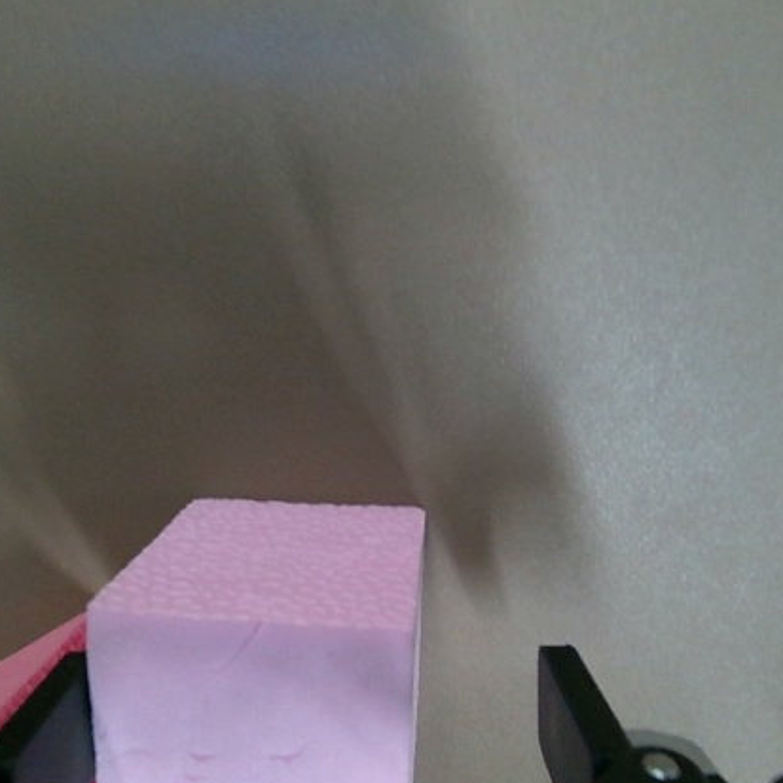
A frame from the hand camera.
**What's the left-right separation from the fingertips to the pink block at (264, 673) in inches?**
0.3 in to the left

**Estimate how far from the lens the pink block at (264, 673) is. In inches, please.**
4.9 in

